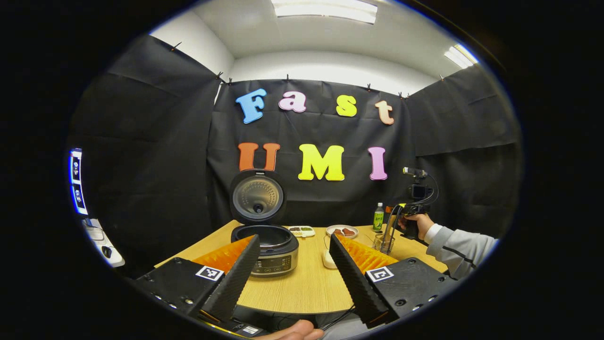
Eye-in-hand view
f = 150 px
Prompt: What's nearer the camera in this picture, the spot at pixel (274, 86) or the rice cooker seen at (273, 250)?
Response: rice cooker seen at (273, 250)

Prompt: Please give distance of the spot at pixel (343, 103) from the rice cooker seen at (273, 250). In centimeters, please. Just the number.
Response: 121.6

Prompt: the spot at pixel (375, 99) further than 61 cm from cam
Answer yes or no.
Response: Yes

Prompt: Can you tell me which is farther away, the spot at pixel (382, 173) or the spot at pixel (321, 279)?
Response: spot at pixel (382, 173)

Prompt: I'm wondering how far the spot at pixel (274, 86) is from the spot at pixel (375, 99). In centimeters, please. Just the number.
Response: 88.9

Prompt: What distance separates the spot at pixel (321, 279) from the spot at pixel (324, 247), in centimeters? Just the number.
Response: 27.2

Prompt: How far into the scene is the spot at pixel (343, 103), counting from the camera, in centimeters? Just the number.
Response: 108.2

